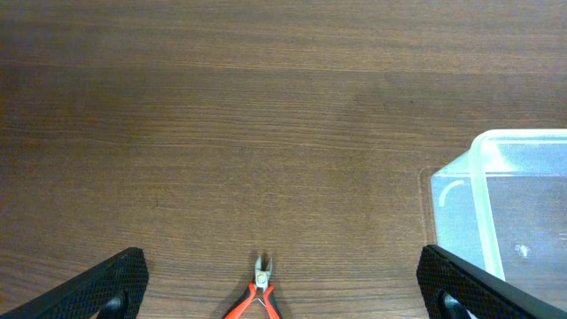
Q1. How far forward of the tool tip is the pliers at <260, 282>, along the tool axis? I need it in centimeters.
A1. It's 12.7 cm.

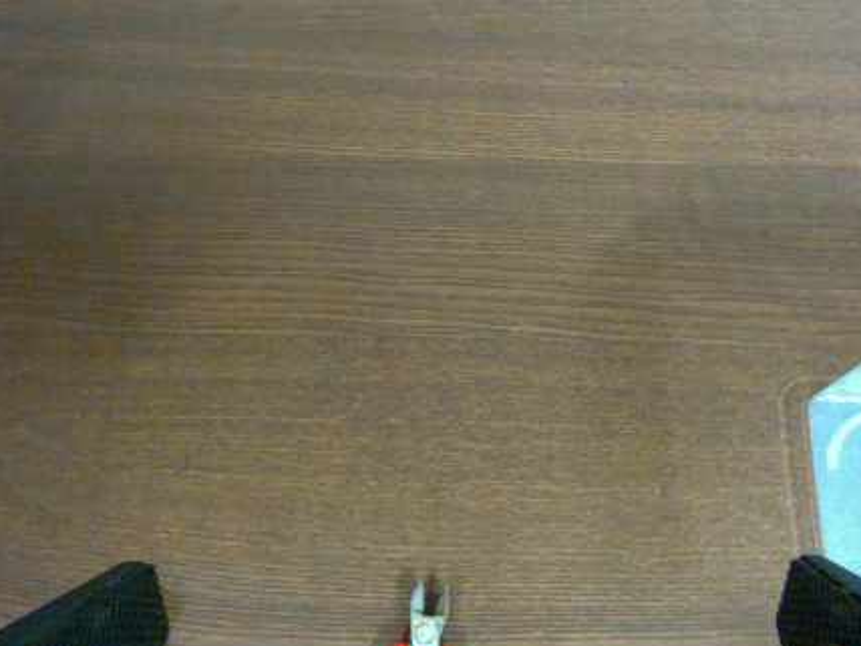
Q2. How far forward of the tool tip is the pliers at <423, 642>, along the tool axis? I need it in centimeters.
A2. It's 12.6 cm.

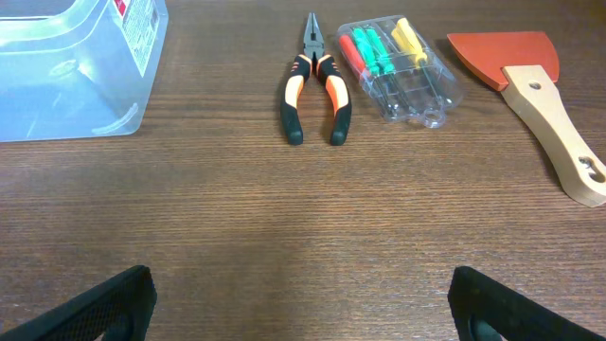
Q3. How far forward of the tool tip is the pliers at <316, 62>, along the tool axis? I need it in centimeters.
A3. It's 22.0 cm.

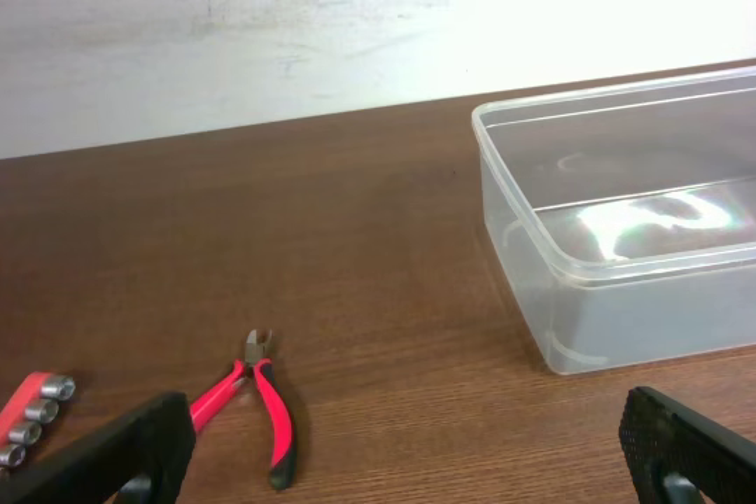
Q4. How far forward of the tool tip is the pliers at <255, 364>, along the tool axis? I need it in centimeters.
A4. It's 15.4 cm.

